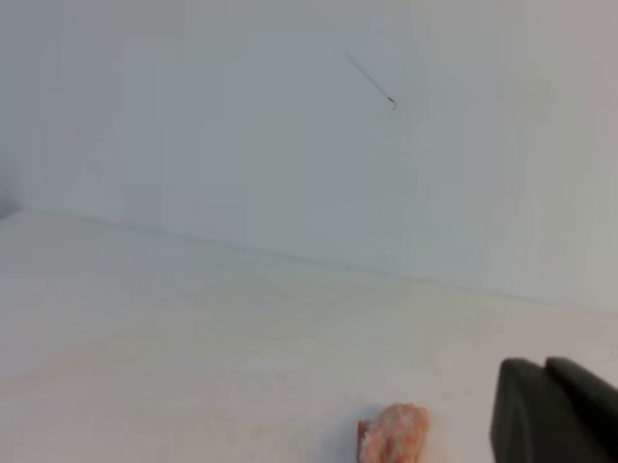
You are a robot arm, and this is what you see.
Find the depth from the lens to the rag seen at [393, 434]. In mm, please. roughly 404 millimeters
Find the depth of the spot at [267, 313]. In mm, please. roughly 561 millimeters
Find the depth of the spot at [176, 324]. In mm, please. roughly 548 millimeters
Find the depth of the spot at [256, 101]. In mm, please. roughly 582 millimeters
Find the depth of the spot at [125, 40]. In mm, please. roughly 602 millimeters
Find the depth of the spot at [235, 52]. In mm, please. roughly 563 millimeters
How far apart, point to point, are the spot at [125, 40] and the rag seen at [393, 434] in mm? roughly 461 millimeters
